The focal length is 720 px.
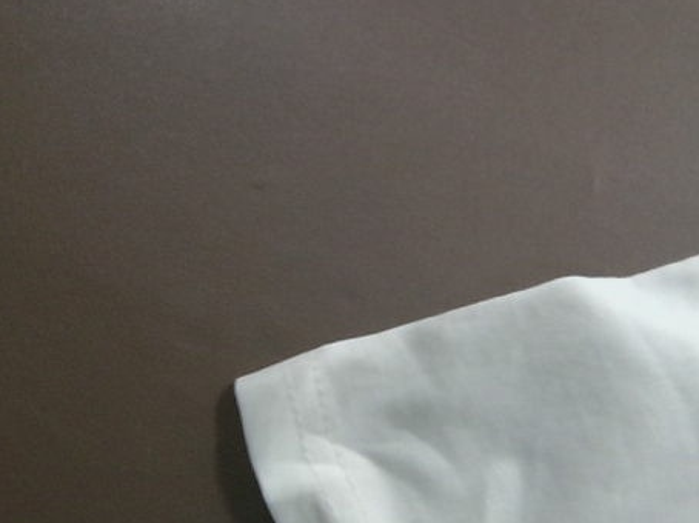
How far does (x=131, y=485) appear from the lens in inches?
6.35

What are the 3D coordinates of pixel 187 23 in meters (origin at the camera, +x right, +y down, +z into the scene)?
(-0.044, -0.065, 0.197)

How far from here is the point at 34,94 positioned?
0.626 feet

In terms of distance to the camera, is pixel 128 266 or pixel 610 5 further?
pixel 610 5

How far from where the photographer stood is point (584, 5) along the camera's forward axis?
0.651 ft

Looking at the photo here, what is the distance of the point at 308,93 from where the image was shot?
0.19m

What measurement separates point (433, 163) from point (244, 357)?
0.225 feet

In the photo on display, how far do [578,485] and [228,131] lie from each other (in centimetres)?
12.1

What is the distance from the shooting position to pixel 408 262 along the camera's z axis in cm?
17.6

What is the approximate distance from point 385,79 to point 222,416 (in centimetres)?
9.7

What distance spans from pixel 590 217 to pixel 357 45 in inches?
3.02

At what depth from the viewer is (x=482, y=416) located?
0.531 feet

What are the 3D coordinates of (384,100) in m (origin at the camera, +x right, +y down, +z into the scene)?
(0.009, -0.043, 0.190)

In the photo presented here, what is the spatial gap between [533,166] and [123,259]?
0.347ft

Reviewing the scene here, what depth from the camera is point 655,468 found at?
15.8 cm

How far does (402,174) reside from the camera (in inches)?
7.23

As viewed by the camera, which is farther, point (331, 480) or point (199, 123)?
point (199, 123)

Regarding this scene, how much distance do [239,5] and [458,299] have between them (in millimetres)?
101

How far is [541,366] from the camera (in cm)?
16.3

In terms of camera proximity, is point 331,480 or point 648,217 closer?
point 331,480

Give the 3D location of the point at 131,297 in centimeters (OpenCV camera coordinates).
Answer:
(-5.3, 0.9, 17.4)
